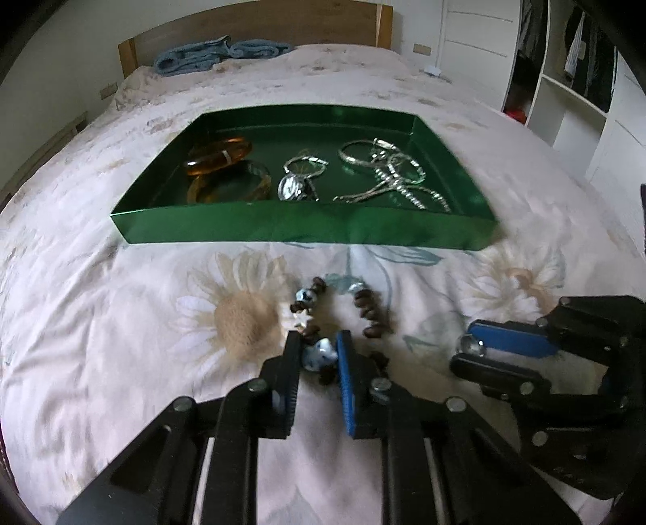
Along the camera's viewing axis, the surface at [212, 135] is 28.1cm out.
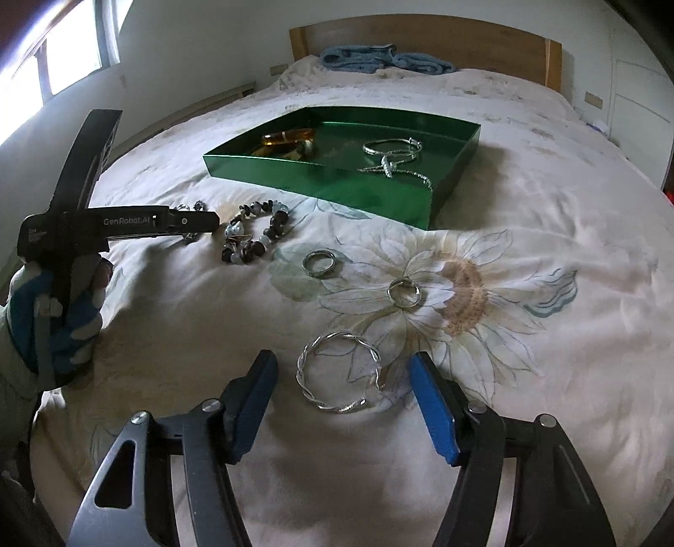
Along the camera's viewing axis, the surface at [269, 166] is 22.2cm out.
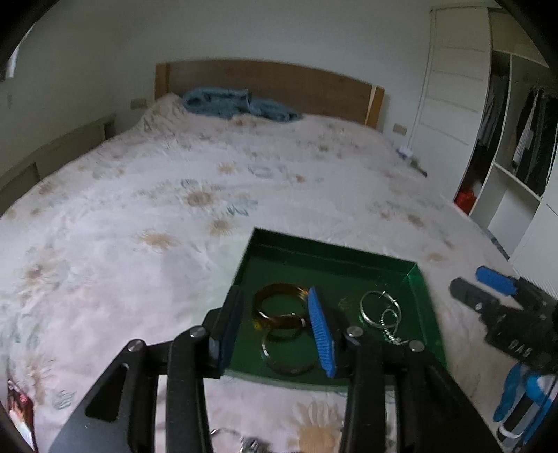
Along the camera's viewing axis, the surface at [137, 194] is 43.0cm out.
